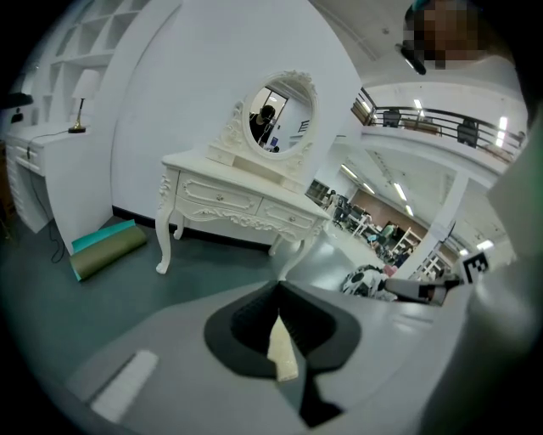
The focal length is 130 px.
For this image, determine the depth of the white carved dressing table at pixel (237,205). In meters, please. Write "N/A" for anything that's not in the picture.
0.61 meters.
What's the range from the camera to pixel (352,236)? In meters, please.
4.59 meters.
